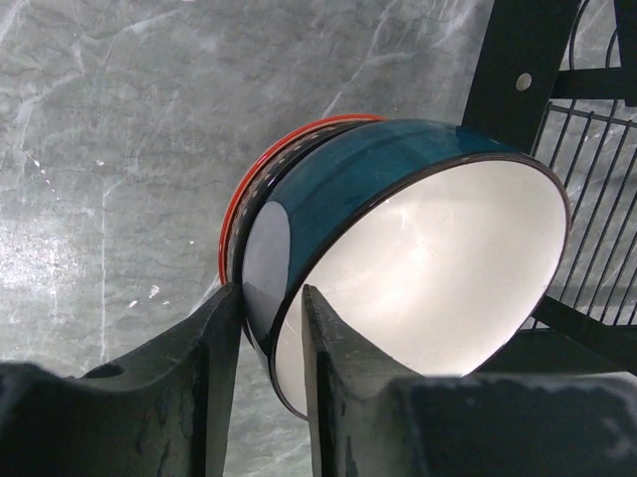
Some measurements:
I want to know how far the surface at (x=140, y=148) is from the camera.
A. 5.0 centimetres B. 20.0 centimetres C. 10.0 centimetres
B.
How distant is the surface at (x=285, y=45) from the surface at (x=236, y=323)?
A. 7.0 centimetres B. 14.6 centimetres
B.
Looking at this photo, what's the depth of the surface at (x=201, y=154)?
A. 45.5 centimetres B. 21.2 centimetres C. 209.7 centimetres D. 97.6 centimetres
B.
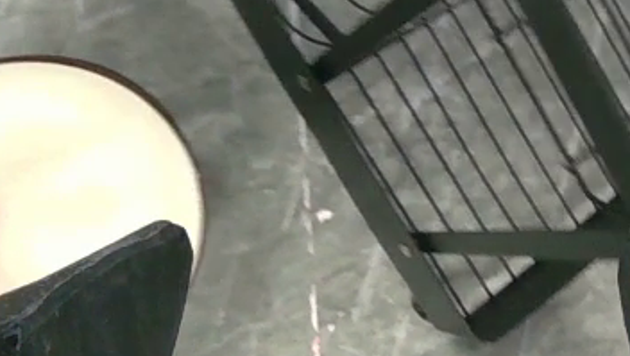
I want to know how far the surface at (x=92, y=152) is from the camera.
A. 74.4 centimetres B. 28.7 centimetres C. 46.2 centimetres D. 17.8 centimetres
B.
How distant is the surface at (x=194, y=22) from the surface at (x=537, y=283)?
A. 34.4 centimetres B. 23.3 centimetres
B.
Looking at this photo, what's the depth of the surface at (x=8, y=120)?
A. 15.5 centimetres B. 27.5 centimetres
B.
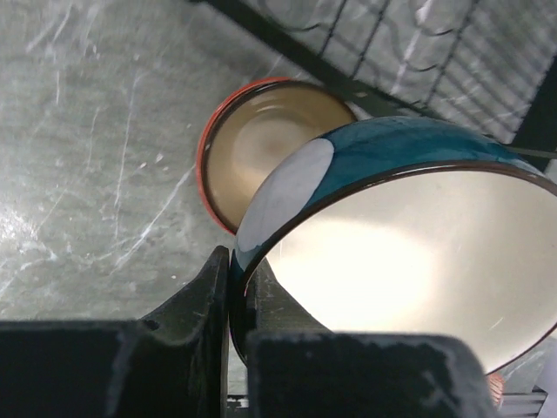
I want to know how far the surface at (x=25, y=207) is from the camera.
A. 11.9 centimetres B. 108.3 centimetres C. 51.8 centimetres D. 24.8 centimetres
D.
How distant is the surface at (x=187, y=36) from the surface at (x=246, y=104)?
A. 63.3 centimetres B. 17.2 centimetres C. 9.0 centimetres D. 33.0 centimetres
C.
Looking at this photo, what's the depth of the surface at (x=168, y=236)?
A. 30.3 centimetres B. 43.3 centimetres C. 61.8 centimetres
A.
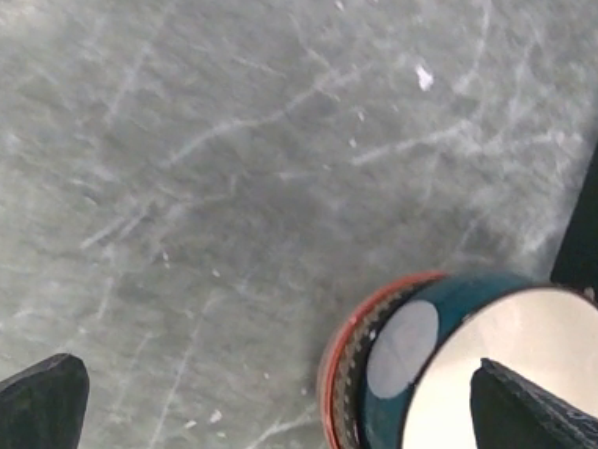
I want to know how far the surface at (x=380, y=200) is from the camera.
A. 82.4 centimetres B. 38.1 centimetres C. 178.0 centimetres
B.
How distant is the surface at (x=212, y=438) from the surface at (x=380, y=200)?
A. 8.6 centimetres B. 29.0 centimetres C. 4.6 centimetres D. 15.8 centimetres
D.
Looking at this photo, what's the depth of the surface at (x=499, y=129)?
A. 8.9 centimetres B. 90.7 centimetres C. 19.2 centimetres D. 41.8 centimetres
D.
